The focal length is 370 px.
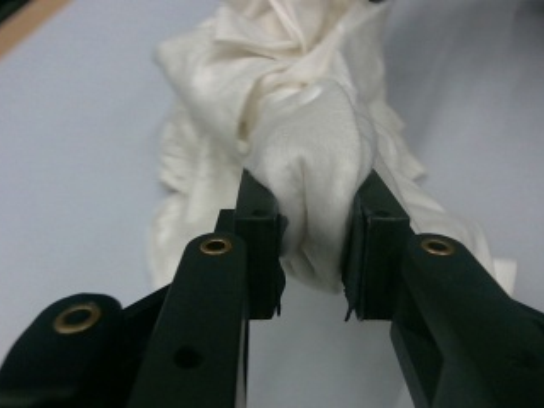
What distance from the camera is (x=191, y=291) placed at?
64mm

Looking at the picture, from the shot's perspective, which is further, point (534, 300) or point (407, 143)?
point (407, 143)

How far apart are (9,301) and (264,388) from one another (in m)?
0.155

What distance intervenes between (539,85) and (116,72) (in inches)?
11.92

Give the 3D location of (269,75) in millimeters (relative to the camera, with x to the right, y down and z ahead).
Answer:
(-1, -48, 137)

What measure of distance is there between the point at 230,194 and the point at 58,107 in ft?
0.609

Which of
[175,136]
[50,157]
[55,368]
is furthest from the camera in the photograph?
[50,157]

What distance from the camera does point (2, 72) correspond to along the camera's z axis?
335mm

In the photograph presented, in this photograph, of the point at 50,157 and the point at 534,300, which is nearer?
the point at 534,300

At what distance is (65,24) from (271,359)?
36.8cm

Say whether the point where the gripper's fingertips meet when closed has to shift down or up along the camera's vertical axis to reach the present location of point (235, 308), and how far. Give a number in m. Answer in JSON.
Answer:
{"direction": "down", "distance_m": 0.022}

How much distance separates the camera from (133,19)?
340mm

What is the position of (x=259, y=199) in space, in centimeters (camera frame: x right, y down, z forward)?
(-0.3, -0.1, 9.1)

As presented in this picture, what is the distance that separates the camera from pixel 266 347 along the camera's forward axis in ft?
0.562

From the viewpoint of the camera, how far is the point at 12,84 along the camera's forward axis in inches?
12.66

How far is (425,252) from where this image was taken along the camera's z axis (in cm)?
7.3

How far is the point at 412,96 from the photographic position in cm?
22.8

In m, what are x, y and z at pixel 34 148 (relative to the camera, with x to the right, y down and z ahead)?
(-0.174, -0.041, 0.274)

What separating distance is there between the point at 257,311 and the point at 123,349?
3.2 cm

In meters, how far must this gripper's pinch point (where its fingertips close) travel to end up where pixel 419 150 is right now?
0.125

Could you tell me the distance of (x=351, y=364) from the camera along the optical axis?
0.161 m

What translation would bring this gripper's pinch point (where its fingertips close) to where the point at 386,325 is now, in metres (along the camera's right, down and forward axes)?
(0.045, 0.060, 0.058)

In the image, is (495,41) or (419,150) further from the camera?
(495,41)

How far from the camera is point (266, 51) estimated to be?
0.148m

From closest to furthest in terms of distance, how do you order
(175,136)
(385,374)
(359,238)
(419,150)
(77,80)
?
(359,238), (385,374), (419,150), (175,136), (77,80)

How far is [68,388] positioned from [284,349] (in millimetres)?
132

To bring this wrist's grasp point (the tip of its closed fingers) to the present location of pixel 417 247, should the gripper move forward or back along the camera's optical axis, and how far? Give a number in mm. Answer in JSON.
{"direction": "back", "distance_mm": 33}
